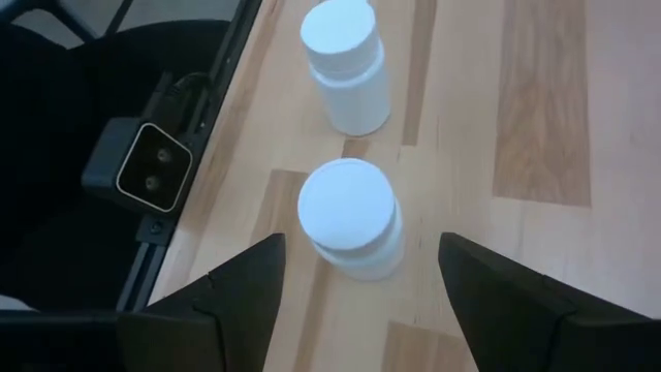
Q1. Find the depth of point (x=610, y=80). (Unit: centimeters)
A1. 18.8

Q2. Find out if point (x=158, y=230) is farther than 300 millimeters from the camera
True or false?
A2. False.

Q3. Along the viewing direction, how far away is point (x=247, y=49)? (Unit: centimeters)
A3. 26.1

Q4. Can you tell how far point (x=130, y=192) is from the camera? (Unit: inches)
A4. 7.0

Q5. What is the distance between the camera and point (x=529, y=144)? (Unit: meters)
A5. 0.185

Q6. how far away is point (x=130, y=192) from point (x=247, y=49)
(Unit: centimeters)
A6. 14.4

